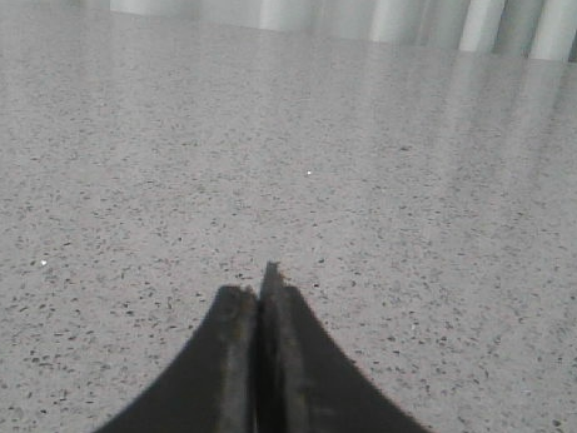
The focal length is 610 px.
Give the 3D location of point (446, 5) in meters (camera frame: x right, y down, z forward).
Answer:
(0.183, -0.246, 0.718)

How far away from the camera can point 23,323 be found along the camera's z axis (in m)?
0.217

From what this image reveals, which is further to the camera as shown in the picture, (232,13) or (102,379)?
(232,13)

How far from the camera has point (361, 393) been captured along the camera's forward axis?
8.2cm

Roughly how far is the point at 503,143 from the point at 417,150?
0.075 metres

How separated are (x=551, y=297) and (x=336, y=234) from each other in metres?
0.098

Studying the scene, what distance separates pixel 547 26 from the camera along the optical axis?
72.0 cm

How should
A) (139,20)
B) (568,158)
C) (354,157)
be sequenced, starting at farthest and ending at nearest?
(139,20), (568,158), (354,157)

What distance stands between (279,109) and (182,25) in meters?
0.282

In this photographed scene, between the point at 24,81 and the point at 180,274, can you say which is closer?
the point at 180,274

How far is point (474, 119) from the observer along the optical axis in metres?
0.490

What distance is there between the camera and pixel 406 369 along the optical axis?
0.222 metres

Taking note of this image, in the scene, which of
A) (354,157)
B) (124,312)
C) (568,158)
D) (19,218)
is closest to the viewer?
(124,312)

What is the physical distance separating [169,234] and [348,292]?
0.086 m

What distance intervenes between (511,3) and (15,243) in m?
0.643

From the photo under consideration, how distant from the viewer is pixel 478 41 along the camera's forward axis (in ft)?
2.353

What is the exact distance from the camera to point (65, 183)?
0.313m

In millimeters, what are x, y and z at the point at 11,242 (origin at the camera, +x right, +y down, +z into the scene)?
(-119, 11, 260)

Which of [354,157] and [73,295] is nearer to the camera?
[73,295]

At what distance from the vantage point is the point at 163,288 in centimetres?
24.5

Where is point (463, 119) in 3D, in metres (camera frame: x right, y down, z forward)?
(0.137, -0.076, 0.487)

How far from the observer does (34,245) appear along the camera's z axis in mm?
260
